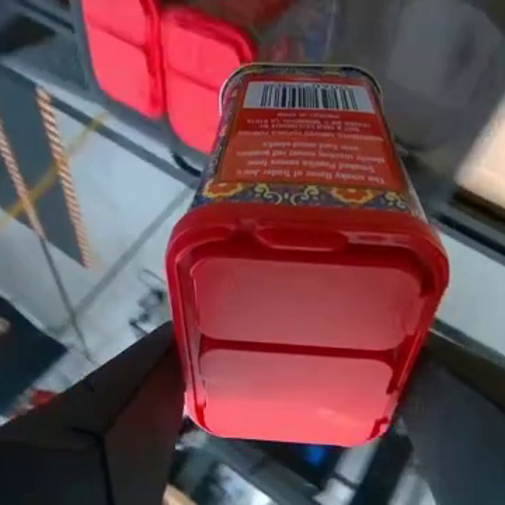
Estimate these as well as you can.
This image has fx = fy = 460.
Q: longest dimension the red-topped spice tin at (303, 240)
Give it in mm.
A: 93
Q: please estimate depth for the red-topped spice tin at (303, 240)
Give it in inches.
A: 2.6
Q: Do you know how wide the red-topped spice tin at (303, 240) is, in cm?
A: 4.3
